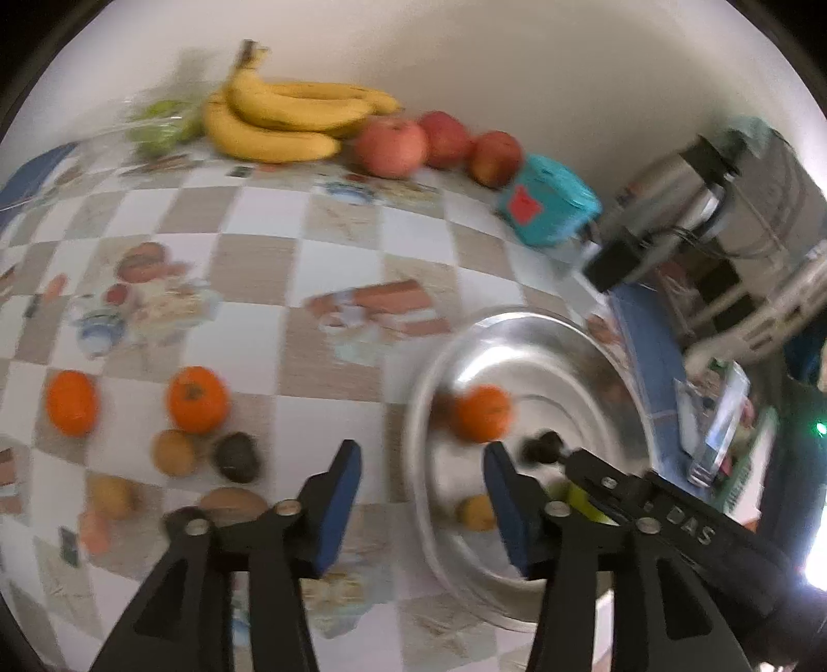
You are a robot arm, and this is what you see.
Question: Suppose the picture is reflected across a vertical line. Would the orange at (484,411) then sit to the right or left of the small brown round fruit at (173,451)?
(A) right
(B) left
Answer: (B)

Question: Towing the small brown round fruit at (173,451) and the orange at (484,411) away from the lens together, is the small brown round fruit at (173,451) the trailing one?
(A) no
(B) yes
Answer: (B)

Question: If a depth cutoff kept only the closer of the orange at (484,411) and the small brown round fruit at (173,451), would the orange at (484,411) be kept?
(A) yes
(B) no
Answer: (B)

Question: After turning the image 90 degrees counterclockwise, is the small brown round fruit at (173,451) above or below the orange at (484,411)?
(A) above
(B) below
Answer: (B)

